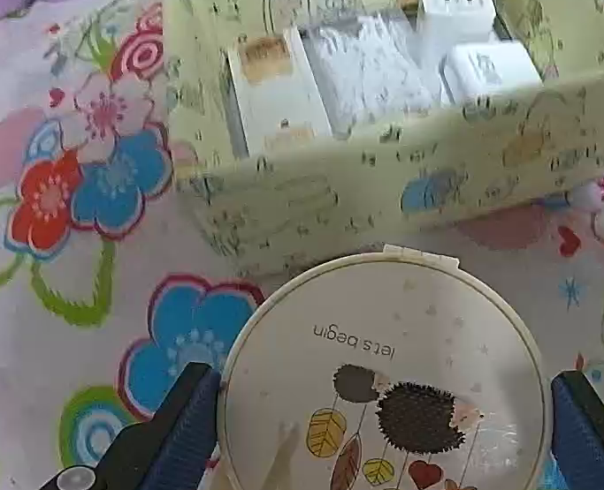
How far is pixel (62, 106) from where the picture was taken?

roughly 344 mm

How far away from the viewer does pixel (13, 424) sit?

roughly 256 mm

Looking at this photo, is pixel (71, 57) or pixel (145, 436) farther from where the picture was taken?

pixel (71, 57)

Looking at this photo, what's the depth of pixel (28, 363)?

roughly 269 mm

